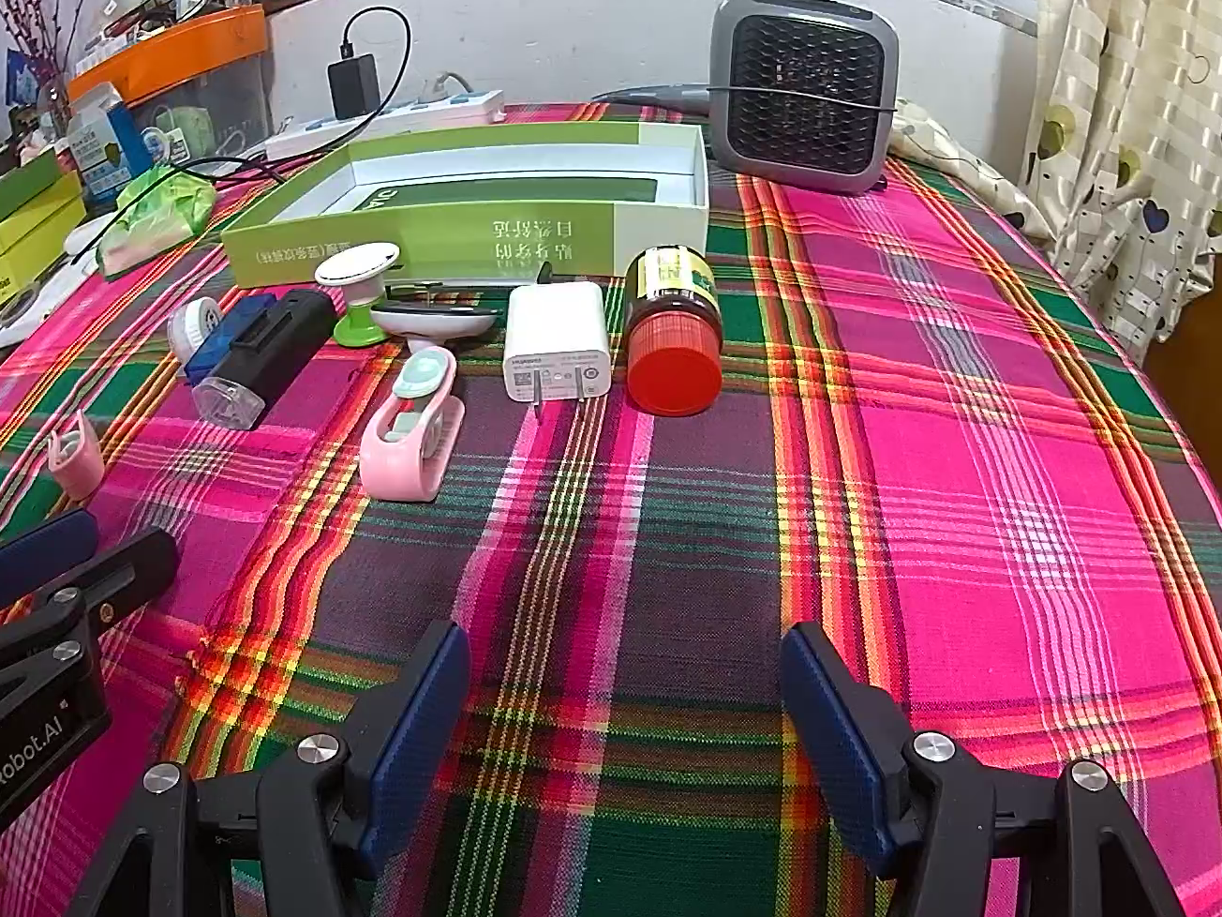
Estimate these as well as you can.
Pulled directly away from the camera, would the white charger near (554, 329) lead the way ahead of the grey heater?
(A) no
(B) yes
=> A
If the grey heater were nudged away from the picture's centre line, which way would it travel, left or right?
(A) right
(B) left
=> A
Suppose a leash fixed at the camera lets a toy go as far as the grey heater at most. Could the toy get to the white charger?
(A) no
(B) yes
=> B
If this photo were flipped left-to-right, on which side would the grey heater appear, right or left?
(A) right
(B) left
=> B
